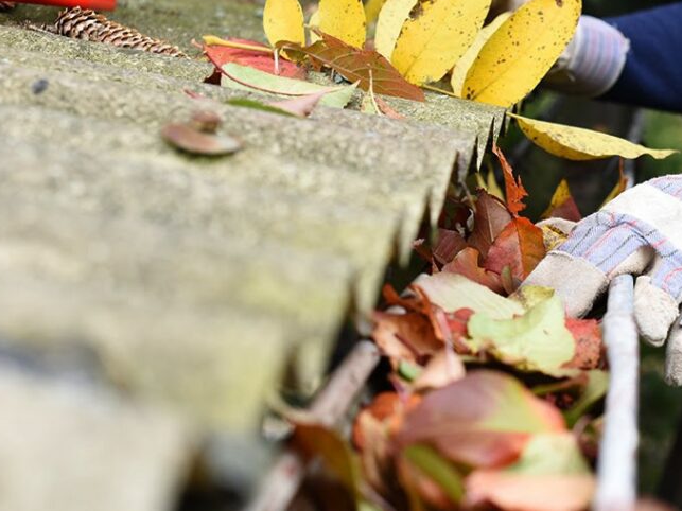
Question: Order the pine cone and the red leaf at pixel (479, 420) by distance to the camera: which is closest? Answer in a sentence.
Answer: The red leaf is nearer the lens.

Question: Tell which of the red leaf at pixel (479, 420) and the pine cone is physically bigger. Answer in a sentence.
Answer: I think the pine cone.

Question: Verify: width of the red leaf at pixel (479, 420) > 0.03 m? Reply YES or NO.
Answer: YES

Question: length the yellow leaf at pixel (580, 141) please
Answer in a sentence.
Answer: It's about 0.13 m long.

